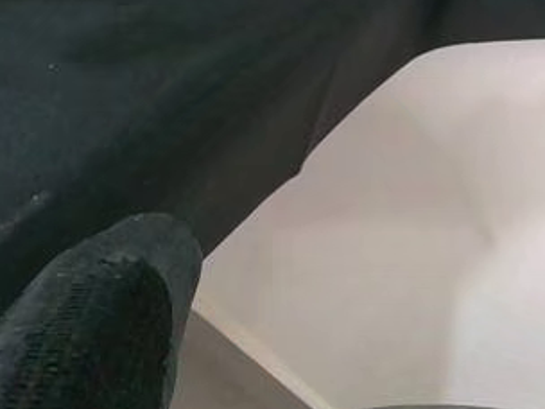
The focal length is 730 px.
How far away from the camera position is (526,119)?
1.718 feet

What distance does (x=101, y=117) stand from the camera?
0.272 m

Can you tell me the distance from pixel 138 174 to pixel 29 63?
2.23 inches

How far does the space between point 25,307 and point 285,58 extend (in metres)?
0.274

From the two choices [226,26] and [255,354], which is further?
[255,354]

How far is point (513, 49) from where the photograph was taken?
0.498 m

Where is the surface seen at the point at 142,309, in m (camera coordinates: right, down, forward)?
(-0.014, 0.011, 0.084)

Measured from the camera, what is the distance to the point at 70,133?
0.869 feet

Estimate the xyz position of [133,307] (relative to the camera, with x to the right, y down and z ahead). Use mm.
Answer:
(-15, 11, 82)

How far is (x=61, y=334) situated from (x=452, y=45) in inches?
19.18

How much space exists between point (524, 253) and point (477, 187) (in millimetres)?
70

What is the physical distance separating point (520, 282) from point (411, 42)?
0.270 m

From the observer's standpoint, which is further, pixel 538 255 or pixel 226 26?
pixel 538 255

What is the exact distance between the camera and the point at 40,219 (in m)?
0.247

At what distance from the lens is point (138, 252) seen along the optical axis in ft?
0.291

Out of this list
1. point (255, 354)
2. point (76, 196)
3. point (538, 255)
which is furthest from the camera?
point (255, 354)

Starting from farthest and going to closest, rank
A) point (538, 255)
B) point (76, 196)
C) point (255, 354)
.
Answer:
1. point (255, 354)
2. point (538, 255)
3. point (76, 196)

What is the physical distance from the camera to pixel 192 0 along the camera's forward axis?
1.058 feet

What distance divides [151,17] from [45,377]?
0.258 meters

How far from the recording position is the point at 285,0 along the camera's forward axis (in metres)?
0.346

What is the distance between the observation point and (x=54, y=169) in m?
0.255

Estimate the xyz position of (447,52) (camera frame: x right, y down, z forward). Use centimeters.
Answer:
(13.2, -11.4, 53.3)
